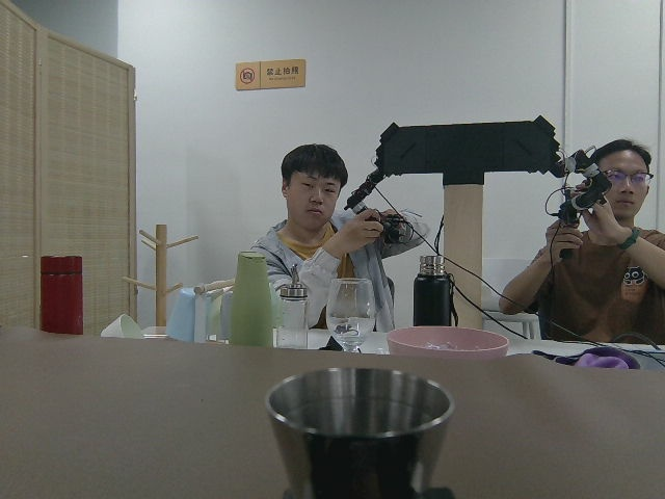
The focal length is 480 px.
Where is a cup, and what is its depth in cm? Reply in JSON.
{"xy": [361, 421], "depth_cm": 23.2}
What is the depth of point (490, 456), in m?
0.348
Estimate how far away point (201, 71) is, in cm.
272.3
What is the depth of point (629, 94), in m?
2.294
